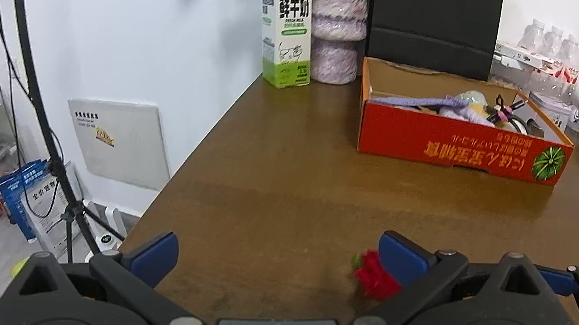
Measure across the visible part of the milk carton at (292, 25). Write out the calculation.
Actual size: about 8.8 cm
Edges: (262, 25), (311, 25)
Size in the image = 311 - 262 = 49 px
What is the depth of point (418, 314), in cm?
6.4
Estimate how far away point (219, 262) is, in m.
0.246
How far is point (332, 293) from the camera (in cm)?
22.3
